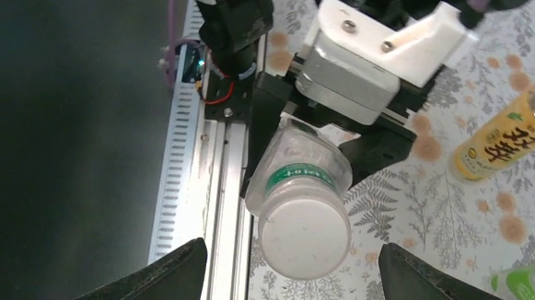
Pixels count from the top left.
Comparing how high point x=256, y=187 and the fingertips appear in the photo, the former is higher.
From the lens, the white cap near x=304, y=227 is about 0.148m away.
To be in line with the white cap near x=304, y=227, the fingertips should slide 0.005m to the right.
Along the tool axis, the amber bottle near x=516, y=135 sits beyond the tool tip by 0.245m.
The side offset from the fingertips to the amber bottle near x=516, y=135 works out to 0.252m to the right.
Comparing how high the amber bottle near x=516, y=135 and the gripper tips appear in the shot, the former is higher.
